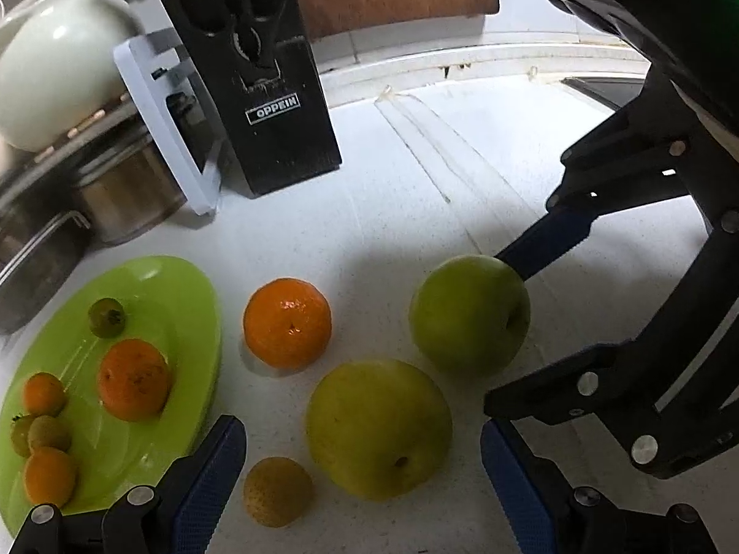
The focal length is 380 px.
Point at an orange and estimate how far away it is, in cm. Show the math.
Position in the image: (287, 324)
Edges: (287, 278), (287, 369)
Size in pixels = 369 - 278 = 91 px
Actual size ~ 4.1 cm
Distance from the camera = focal length * actual size / size in pixels = 380 * 4.1 / 91 = 17.1 cm
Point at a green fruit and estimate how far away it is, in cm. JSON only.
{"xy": [379, 421], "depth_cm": 11.0}
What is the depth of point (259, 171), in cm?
28.1
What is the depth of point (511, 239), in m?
0.205
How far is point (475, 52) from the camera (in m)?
0.376
